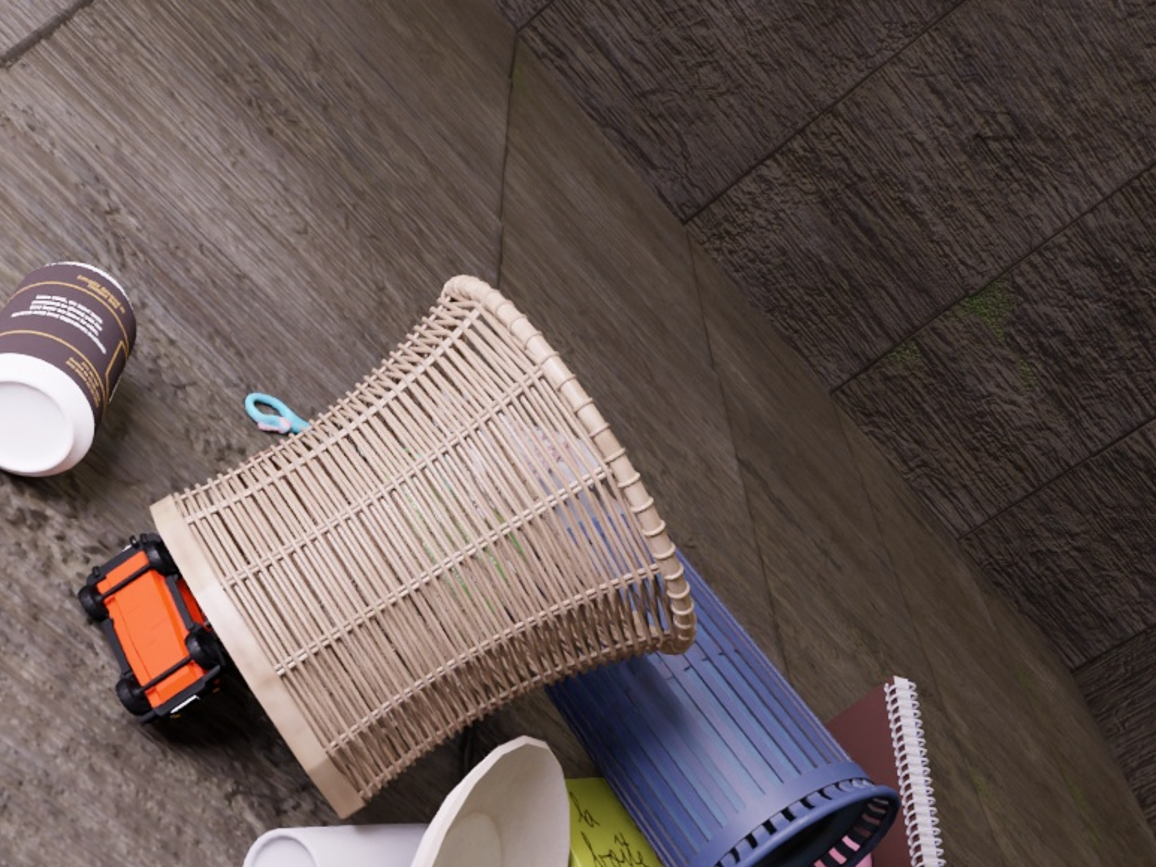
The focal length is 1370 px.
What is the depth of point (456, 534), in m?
0.93
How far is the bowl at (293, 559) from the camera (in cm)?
82.4
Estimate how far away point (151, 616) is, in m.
0.67
